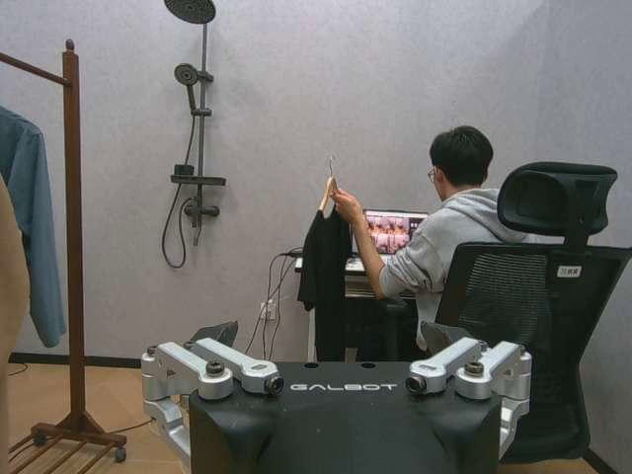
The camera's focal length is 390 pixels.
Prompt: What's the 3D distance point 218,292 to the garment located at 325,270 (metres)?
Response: It's about 1.153m.

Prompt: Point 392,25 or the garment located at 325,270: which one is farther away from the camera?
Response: Point 392,25 is further.

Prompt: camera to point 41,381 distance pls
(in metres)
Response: About 2.079m.

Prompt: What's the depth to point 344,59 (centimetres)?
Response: About 207.5cm.

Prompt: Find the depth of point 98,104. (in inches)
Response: Somewhere near 83.0in.

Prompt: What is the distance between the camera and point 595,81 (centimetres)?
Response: It's roughly 167.3cm from the lens.

